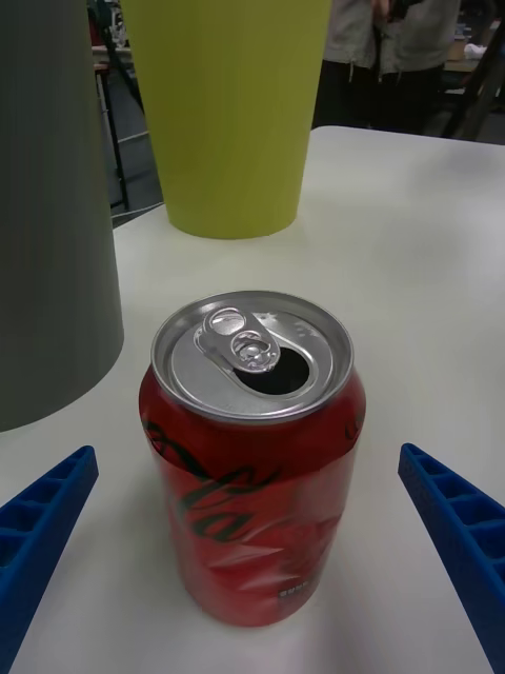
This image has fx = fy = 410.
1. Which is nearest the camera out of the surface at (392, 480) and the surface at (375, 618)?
surface at (375, 618)
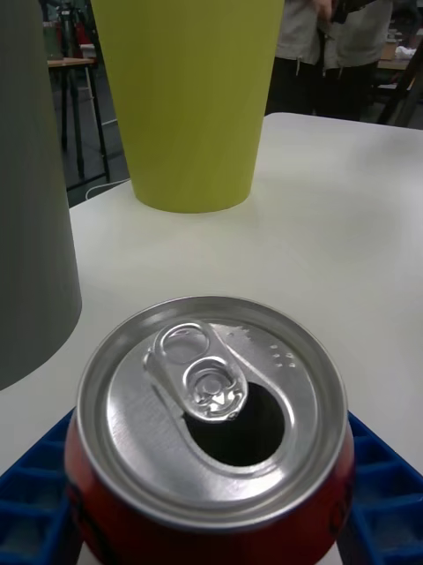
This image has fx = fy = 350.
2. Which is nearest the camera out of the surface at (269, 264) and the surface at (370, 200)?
surface at (269, 264)
